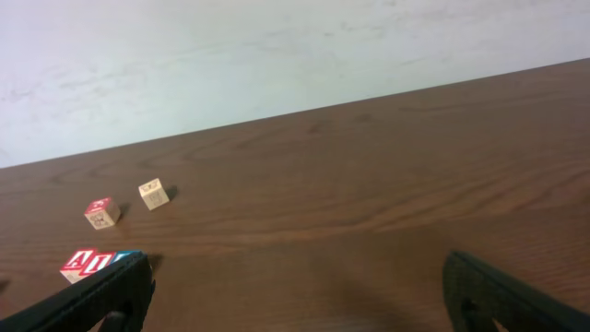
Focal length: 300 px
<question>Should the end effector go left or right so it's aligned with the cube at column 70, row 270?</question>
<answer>That's left.</answer>
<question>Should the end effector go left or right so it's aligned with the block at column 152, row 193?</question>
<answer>That's left.</answer>
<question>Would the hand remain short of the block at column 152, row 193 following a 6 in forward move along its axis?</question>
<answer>yes</answer>
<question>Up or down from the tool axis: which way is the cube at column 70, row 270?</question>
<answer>For pointing at the cube at column 70, row 270, the required vertical shift in the tool frame is down.</answer>
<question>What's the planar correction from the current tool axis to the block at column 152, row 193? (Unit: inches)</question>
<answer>The gripper should go 7.9 in to the left and 5.6 in down.</answer>
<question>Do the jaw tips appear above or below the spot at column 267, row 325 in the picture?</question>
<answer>The jaw tips appear above the spot at column 267, row 325 in the picture.</answer>
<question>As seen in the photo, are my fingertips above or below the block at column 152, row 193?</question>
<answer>In the photo, the fingertips are below the block at column 152, row 193.</answer>
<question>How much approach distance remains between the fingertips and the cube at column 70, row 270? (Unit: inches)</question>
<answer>Roughly 6.8 in.</answer>
